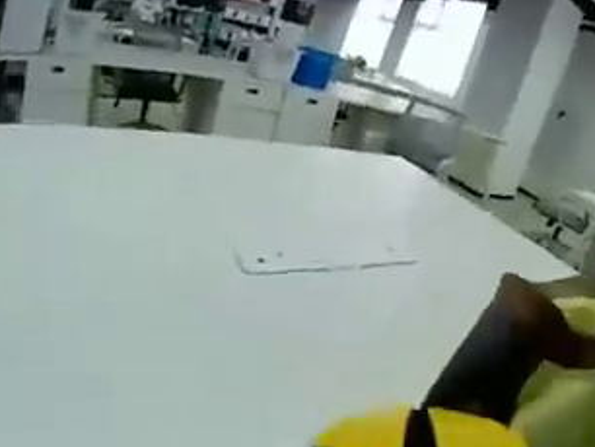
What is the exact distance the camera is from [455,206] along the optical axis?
101.0cm

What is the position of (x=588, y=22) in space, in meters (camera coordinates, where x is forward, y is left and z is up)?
(3.812, -3.502, 2.704)

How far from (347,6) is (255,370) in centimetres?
733.7

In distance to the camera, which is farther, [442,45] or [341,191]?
[442,45]

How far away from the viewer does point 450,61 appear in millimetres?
5429

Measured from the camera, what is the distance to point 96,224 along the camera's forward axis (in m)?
0.54

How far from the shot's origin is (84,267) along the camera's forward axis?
1.486 ft

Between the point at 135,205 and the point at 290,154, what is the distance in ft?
1.74

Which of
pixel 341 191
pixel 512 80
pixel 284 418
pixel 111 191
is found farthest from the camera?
pixel 512 80

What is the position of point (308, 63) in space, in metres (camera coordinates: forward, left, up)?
(2.637, -0.028, 1.075)

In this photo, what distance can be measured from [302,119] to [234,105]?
18.24 inches

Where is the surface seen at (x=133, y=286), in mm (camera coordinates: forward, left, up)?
(448, 196, -69)

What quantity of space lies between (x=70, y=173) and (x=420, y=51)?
627.0cm

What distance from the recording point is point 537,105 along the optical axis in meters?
3.92

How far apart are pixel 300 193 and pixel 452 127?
2.27 meters

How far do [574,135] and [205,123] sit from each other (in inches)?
173.60

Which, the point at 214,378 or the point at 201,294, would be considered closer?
the point at 214,378

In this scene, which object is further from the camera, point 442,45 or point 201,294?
point 442,45

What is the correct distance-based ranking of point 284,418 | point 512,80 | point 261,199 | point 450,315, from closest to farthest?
point 284,418, point 450,315, point 261,199, point 512,80

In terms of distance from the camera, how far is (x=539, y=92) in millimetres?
3845

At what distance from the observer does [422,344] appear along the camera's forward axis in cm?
45.9

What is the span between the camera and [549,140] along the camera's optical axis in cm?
454.2

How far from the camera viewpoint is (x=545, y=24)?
343.2cm
